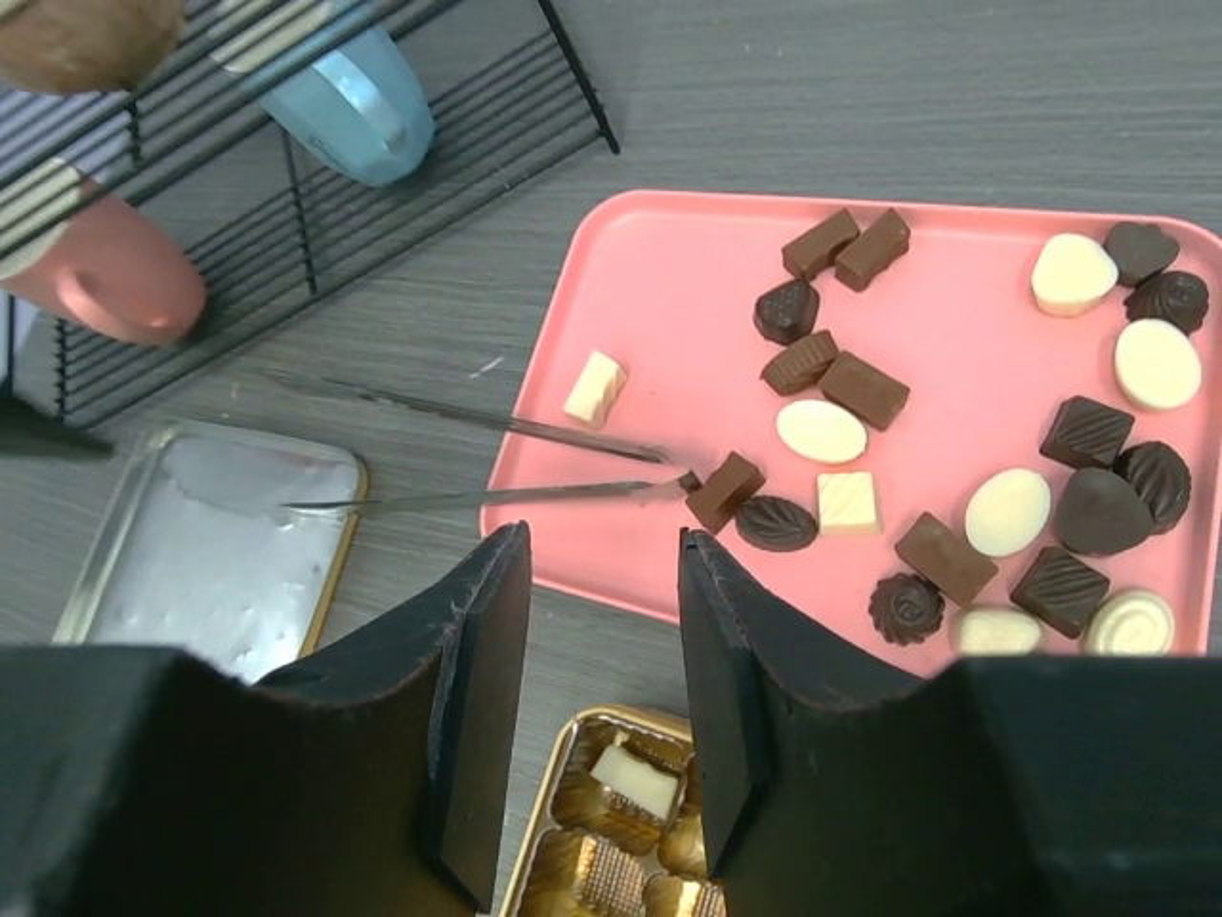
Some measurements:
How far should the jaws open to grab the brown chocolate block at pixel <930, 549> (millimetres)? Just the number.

21

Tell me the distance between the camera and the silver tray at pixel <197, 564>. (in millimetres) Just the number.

447

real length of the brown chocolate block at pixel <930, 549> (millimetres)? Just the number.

34

